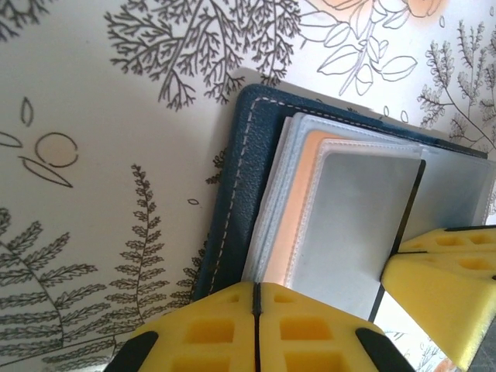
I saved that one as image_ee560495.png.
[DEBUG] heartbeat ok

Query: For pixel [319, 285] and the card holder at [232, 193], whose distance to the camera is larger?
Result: Pixel [319, 285]
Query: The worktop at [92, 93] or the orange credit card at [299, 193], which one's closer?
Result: The worktop
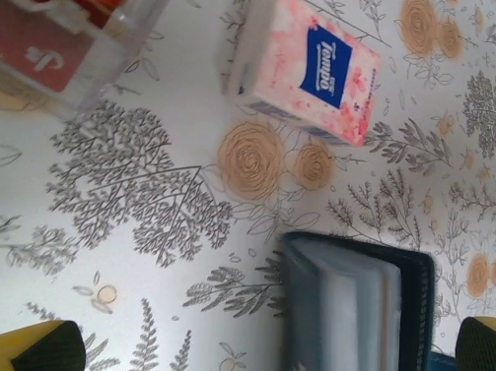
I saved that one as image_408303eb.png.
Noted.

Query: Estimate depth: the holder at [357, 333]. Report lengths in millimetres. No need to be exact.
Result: Approx. 146 mm
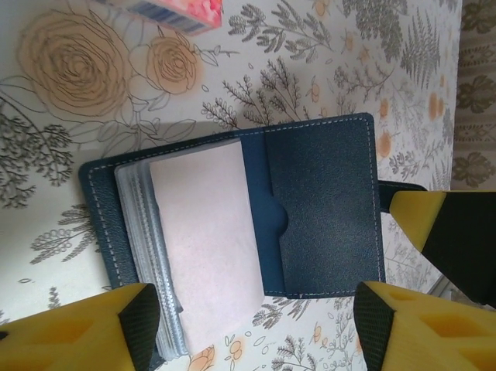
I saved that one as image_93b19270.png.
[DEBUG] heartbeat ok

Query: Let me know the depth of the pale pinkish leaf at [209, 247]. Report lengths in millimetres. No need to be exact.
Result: Approx. 141 mm
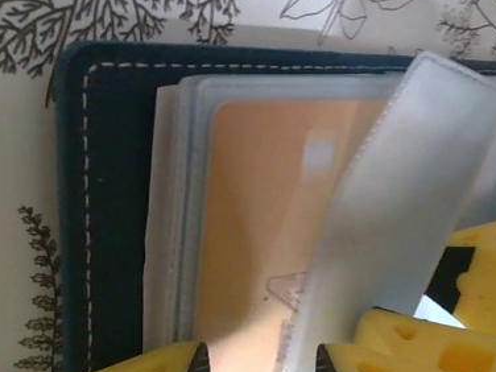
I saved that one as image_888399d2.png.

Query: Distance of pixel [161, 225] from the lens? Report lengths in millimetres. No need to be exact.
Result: Approx. 84 mm
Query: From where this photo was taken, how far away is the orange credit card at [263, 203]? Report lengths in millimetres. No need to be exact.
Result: Approx. 95 mm
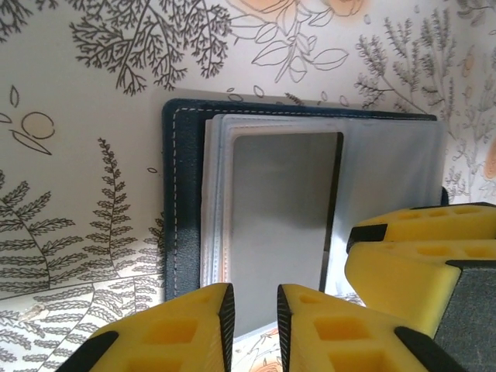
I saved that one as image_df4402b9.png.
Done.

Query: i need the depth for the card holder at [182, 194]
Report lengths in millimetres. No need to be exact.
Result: Approx. 105 mm
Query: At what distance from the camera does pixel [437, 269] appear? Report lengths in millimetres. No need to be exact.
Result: Approx. 90 mm
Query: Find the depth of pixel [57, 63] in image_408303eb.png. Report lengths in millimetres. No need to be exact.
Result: Approx. 131 mm
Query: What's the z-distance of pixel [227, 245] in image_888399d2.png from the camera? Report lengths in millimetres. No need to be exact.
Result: Approx. 92 mm
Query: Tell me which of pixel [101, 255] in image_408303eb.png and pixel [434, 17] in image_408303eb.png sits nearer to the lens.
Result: Pixel [101, 255] in image_408303eb.png
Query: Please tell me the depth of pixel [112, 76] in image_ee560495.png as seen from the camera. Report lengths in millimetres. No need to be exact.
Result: Approx. 62 mm
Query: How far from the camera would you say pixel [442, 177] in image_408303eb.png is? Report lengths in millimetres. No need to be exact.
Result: Approx. 293 mm
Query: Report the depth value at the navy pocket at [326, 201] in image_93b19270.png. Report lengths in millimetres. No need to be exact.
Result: Approx. 165 mm
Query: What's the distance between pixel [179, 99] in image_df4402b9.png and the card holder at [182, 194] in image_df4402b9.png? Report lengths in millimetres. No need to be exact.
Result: Approx. 32 mm
